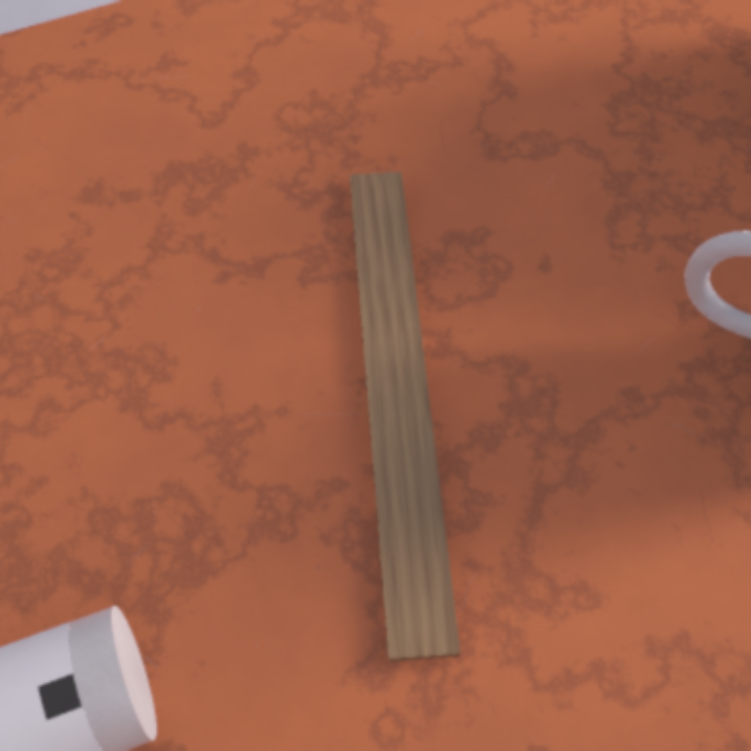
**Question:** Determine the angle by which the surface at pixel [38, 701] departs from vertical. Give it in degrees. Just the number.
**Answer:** 78

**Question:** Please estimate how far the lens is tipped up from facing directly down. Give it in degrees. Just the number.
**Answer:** 31

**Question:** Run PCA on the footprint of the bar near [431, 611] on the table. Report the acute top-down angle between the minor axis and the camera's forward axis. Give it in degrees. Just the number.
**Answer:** 86

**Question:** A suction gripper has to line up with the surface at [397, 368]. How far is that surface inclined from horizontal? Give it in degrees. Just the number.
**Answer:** 0

